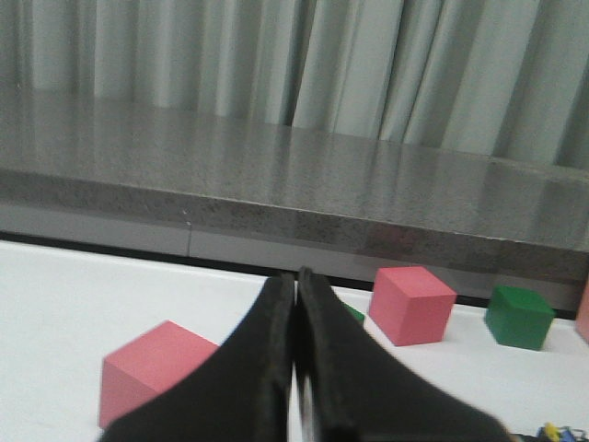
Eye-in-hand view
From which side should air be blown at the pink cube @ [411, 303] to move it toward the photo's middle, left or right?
Right.
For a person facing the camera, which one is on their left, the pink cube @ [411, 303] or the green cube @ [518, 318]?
The green cube.
